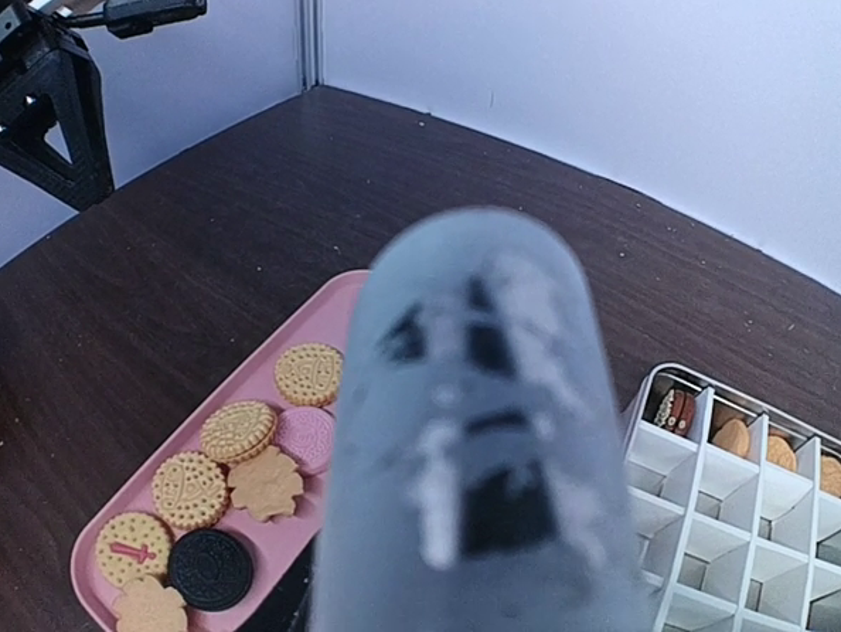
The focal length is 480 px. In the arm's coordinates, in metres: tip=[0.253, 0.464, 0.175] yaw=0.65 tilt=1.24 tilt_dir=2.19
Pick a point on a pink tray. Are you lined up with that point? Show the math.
Pink tray: pixel (275, 546)
Going straight down, the gripper lands at: (418, 630)
Offset right in the image ~ -0.076 m
Offset up in the image ~ 0.040 m
Image right, in the arm's axes = (cos(yaw), sin(yaw)) = (cos(0.65), sin(0.65)) = (0.796, 0.605)
Image up, in the arm's axes = (-sin(yaw), cos(yaw)) = (-0.605, 0.796)
Move = offset right * image right + offset up * image up = -0.076 * (0.796, 0.605) + 0.040 * (-0.605, 0.796) = (-0.085, -0.014) m
Goal = tip + move = (0.253, 0.464) + (-0.085, -0.014) = (0.168, 0.450) m
Length of the move = sqrt((-0.085)**2 + (-0.014)**2) = 0.086 m
Lined up (within 0.02 m)? 0.086 >= 0.02, so no
